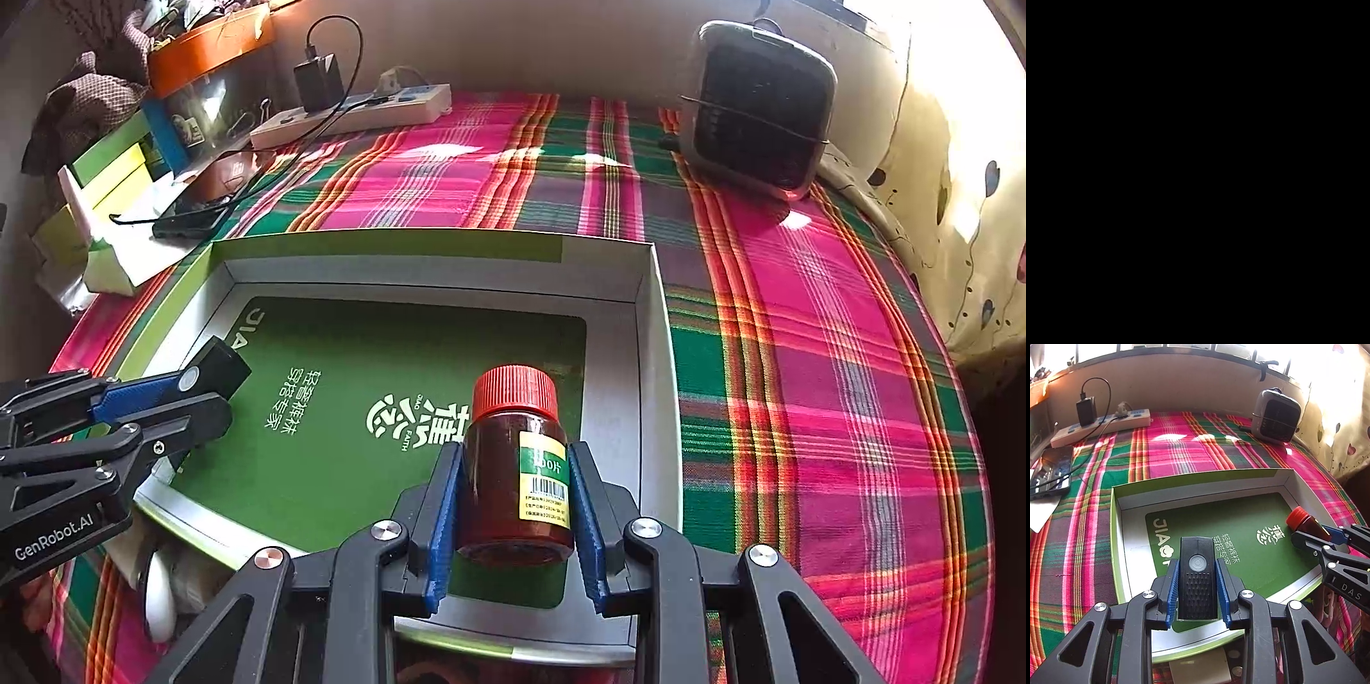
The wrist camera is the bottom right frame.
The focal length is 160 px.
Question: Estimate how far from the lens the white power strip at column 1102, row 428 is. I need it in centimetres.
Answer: 27.3 centimetres

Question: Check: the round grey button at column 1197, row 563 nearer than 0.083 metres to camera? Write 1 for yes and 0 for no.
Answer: 0

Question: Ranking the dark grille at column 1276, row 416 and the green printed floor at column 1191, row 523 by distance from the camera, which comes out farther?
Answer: the dark grille

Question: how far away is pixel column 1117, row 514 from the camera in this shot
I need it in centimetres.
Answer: 13.9 centimetres

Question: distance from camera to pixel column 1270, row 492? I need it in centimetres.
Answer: 21.7 centimetres

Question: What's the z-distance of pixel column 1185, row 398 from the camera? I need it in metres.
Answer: 0.404 metres

